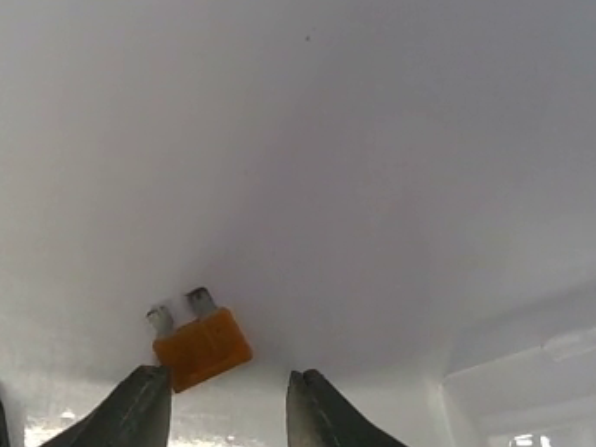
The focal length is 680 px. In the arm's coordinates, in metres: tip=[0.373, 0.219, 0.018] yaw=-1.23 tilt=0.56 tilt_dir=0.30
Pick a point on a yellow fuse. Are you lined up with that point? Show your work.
Yellow fuse: at (203, 349)
Spot straight below the gripper: (214, 383)
Gap right in the image: about -0.002 m
Gap up in the image: about 0.007 m
Image right, in the arm's axes = (cos(yaw), sin(yaw)) = (cos(-1.23), sin(-1.23)) = (0.334, -0.942)
Image up, in the arm's axes = (-sin(yaw), cos(yaw)) = (0.942, 0.334)
Move = gap right * image right + gap up * image up = -0.002 * (0.334, -0.942) + 0.007 * (0.942, 0.334) = (0.006, 0.004) m
Target = tip + move = (0.373, 0.219) + (0.006, 0.004) = (0.379, 0.223) m
Distance to move = sqrt(0.006^2 + 0.004^2) = 0.007 m
Lined up (within 0.02 m)? 0.007 < 0.02, so yes
